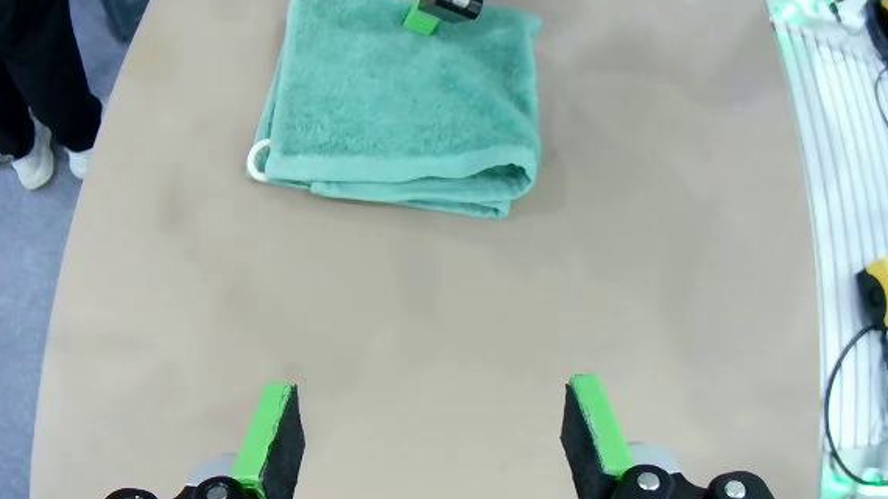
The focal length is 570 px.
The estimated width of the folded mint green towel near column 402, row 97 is 7.8 in.
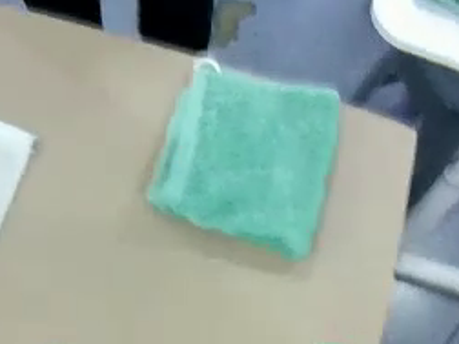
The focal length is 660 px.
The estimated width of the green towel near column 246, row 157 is 6.7 in.
